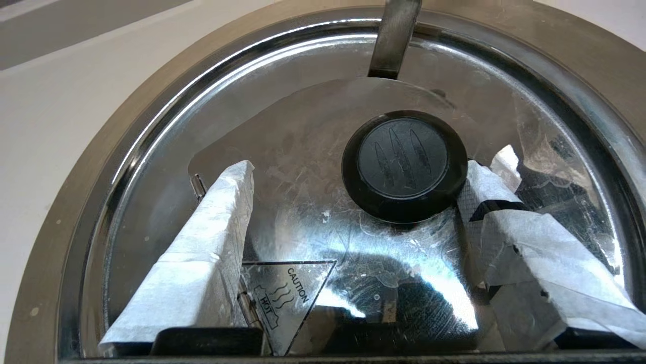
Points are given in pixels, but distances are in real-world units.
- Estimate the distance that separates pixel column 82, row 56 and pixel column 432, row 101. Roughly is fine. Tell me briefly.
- Close to 238 millimetres.
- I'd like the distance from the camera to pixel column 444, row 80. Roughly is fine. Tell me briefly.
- Its depth is about 157 millimetres.
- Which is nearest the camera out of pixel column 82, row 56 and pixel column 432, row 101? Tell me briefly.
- The nearer one is pixel column 432, row 101.
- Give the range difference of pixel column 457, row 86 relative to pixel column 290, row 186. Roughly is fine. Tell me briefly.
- The gap is 46 millimetres.
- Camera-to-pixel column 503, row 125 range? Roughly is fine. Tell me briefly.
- About 140 millimetres.
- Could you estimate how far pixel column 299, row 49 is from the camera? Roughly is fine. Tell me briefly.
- The depth is 178 millimetres.
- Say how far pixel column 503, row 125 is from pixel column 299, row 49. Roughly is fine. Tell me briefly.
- The distance is about 110 millimetres.
